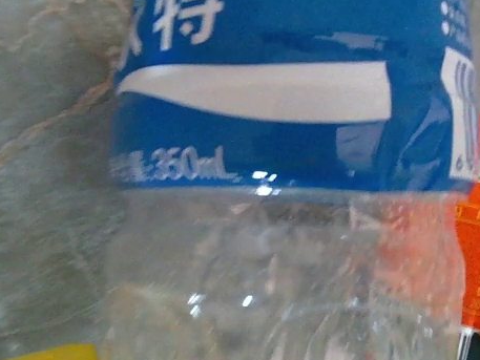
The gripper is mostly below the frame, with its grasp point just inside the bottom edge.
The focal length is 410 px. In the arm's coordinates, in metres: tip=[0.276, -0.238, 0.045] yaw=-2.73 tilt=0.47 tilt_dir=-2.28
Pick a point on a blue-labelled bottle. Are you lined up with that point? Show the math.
Blue-labelled bottle: at (296, 149)
Going straight down, the gripper lands at: (236, 293)
Error right in the image ≈ -0.011 m, after correcting for the viewing angle (in raw pixels, the point is right of the landing spot)
Error up in the image ≈ 0.050 m
Image right, in the arm's axes = (cos(yaw), sin(yaw)) = (cos(-2.73), sin(-2.73)) = (-0.916, -0.400)
Image up, in the arm's axes = (-sin(yaw), cos(yaw)) = (0.400, -0.916)
Move = error right · image right + error up · image up = -0.011 · (-0.916, -0.400) + 0.050 · (0.400, -0.916) = (0.030, -0.041) m
Goal = tip + move = (0.276, -0.238) + (0.030, -0.041) = (0.306, -0.279) m
Distance to move = √(0.030² + (-0.041)²) = 0.051 m
Lined up (within 0.02 m)? 0.051 ≥ 0.02, so no
